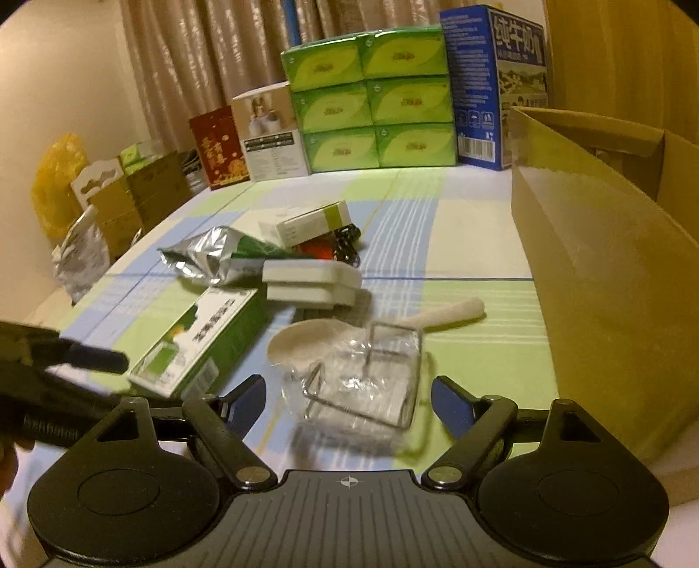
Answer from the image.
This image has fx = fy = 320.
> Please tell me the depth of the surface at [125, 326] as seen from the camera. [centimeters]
28.7
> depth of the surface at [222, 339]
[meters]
0.208
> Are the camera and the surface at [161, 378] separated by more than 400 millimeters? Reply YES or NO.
NO
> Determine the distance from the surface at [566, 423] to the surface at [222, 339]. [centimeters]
19.9
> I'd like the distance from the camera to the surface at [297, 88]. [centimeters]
44.4
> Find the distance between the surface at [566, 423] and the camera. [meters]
0.069
